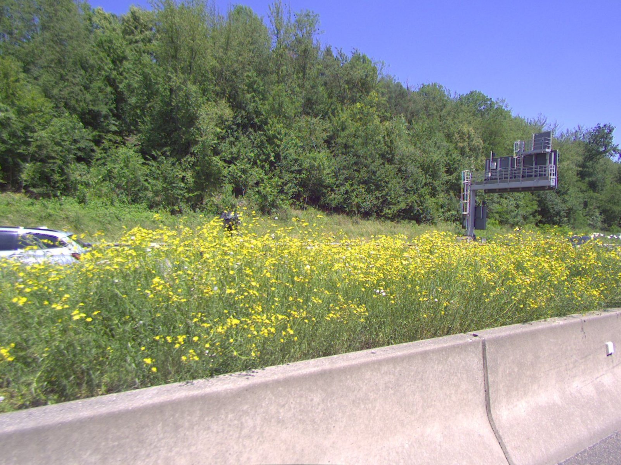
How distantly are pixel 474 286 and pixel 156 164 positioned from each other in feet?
96.0

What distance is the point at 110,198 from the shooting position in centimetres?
2698

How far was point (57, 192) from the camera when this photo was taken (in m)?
24.1

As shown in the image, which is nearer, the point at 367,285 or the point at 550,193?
the point at 367,285

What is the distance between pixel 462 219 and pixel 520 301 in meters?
41.6

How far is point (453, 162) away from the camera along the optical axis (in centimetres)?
5230

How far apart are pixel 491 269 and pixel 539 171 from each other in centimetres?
3832

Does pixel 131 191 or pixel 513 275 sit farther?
pixel 131 191

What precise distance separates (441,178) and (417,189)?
27.1ft

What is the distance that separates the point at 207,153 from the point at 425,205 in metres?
25.4

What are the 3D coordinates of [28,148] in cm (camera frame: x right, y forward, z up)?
(-1868, 2481, 531)

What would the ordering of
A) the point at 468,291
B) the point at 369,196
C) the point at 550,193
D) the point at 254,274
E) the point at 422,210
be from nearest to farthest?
the point at 254,274
the point at 468,291
the point at 369,196
the point at 422,210
the point at 550,193

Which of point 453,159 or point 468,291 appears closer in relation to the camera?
point 468,291

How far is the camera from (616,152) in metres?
77.7

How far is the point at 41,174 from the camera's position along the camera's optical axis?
88.2ft

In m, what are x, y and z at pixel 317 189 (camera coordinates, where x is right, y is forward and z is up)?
(0.67, 39.58, 4.24)

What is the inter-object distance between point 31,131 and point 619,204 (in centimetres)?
9270

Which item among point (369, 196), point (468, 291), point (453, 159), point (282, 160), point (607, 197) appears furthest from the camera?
point (607, 197)

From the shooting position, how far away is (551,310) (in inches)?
129

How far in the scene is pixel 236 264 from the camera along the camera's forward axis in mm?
2163

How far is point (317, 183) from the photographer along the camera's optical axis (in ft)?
129

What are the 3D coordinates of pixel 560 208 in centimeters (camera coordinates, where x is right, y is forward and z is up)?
(4210, 6566, 390)

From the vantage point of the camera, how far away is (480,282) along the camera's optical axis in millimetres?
2888
